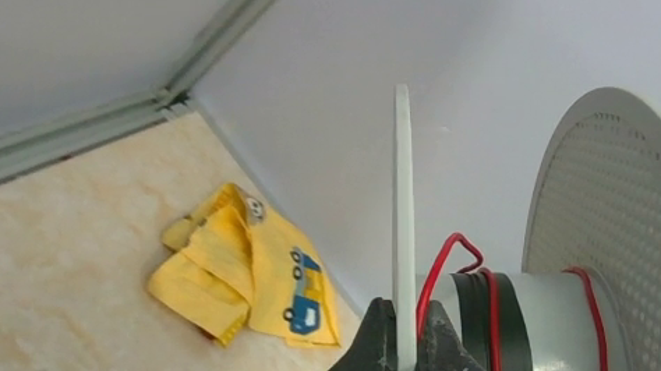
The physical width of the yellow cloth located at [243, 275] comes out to 252 mm.
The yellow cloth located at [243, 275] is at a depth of 685 mm.
